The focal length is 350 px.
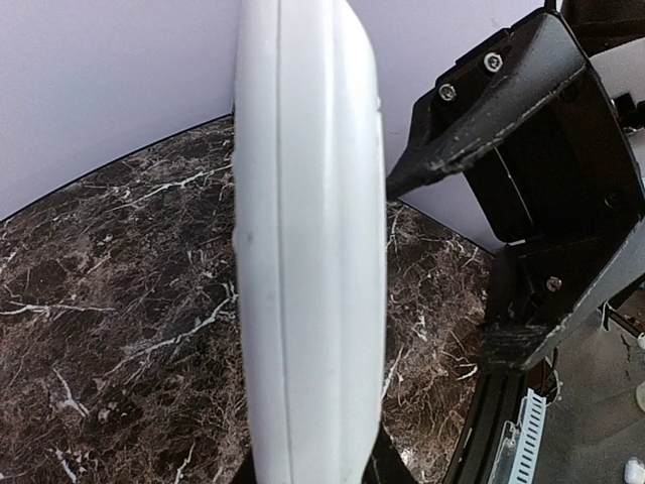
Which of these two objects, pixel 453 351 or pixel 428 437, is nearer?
pixel 428 437

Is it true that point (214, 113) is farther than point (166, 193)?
Yes

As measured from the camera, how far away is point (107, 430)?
0.27 metres

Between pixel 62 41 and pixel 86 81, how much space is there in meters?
0.09

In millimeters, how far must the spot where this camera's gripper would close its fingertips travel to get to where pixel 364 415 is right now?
52

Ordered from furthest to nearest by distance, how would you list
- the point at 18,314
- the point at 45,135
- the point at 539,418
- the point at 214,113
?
the point at 214,113, the point at 45,135, the point at 539,418, the point at 18,314

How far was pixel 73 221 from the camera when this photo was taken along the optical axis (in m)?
0.44

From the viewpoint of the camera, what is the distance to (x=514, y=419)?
366mm

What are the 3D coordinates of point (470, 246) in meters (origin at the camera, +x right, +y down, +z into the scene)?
(0.302, 0.006, 0.624)

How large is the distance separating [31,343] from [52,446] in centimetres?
12.7

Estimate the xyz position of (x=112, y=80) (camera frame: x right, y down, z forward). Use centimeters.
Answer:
(-36.0, -29.1, 49.8)

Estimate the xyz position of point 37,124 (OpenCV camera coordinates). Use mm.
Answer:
(-444, -191, 409)

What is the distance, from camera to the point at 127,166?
56.3cm

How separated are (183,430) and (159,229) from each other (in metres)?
0.29

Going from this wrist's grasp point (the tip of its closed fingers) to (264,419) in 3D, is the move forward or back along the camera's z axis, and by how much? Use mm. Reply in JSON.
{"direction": "back", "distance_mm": 48}

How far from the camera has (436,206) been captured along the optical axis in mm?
723

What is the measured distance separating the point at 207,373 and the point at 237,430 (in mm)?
71

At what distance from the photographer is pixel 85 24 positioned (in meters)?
0.39

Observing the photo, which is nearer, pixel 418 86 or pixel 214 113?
pixel 418 86

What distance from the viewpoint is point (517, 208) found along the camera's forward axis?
12.5cm

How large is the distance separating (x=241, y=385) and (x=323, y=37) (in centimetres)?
36.0

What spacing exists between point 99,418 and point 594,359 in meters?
0.76

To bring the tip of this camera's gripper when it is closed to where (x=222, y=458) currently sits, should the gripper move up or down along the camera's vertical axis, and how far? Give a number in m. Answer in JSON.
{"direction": "down", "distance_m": 0.152}

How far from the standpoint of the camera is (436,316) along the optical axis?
0.48 m

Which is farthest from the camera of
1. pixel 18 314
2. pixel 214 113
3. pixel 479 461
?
pixel 214 113

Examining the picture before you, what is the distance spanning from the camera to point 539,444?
13.41 inches

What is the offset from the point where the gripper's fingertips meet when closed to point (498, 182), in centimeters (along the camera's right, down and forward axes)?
(7.2, -7.9, 3.3)
